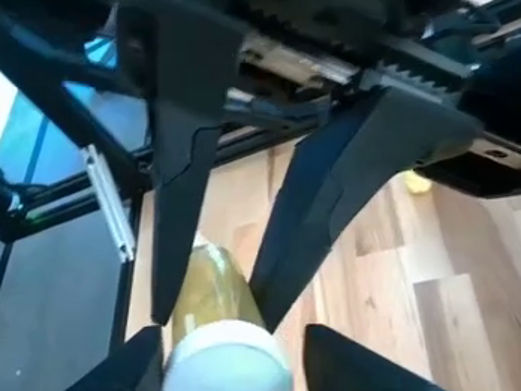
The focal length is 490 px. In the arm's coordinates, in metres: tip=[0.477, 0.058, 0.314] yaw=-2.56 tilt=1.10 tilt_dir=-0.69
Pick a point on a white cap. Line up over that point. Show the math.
White cap: at (226, 385)
Spot straight below the gripper: (243, 344)
Error right in the picture ≈ -0.002 m
Error up in the picture ≈ -0.012 m
Picture right, in the arm's axes = (cos(yaw), sin(yaw)) = (cos(-2.56), sin(-2.56)) = (-0.836, -0.549)
Picture up, in the arm's axes = (-sin(yaw), cos(yaw)) = (0.549, -0.836)
Move = error right × picture right + error up × picture up = -0.002 × (-0.836, -0.549) + (-0.012) × (0.549, -0.836) = (-0.005, 0.011) m
Goal = tip + move = (0.477, 0.058) + (-0.005, 0.011) = (0.472, 0.069) m
Distance to move = √((-0.005)² + 0.011²) = 0.012 m
Lined up before moving (within 0.02 m)? 0.012 < 0.02, so yes
